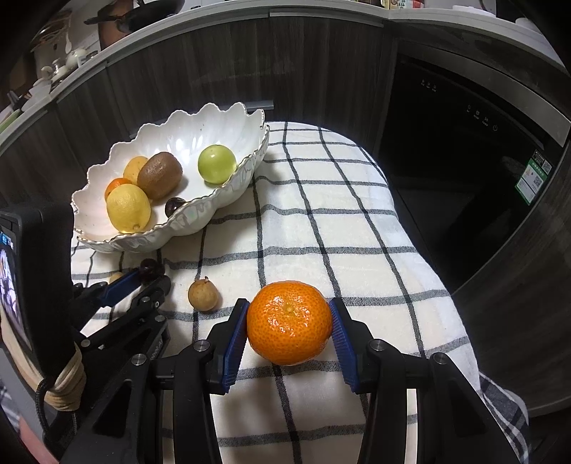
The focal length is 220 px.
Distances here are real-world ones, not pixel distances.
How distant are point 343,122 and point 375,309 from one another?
74.9cm

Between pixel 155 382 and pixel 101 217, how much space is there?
0.274m

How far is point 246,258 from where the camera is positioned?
0.203 m

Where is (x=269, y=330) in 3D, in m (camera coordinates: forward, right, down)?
(0.094, -0.009, 0.038)

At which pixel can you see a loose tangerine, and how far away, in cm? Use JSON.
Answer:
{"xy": [290, 321], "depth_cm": 9.5}

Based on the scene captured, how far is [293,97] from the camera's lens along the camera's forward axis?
24.56 inches

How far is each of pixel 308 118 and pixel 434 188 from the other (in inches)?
19.16

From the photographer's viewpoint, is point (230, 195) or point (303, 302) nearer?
point (303, 302)

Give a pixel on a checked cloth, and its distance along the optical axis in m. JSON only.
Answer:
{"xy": [321, 228], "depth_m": 0.220}

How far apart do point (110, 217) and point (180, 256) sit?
0.336 ft

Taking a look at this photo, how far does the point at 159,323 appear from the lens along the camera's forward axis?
0.378 feet

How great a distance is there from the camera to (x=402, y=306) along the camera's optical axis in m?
0.167

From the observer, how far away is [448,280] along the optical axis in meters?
0.455

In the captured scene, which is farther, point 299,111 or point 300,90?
point 299,111

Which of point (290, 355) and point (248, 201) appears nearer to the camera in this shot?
point (290, 355)

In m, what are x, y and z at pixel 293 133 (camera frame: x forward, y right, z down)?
(0.350, 0.009, -0.197)

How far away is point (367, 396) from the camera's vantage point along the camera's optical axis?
125mm

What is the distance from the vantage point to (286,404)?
0.126 meters

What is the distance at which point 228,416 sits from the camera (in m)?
0.119
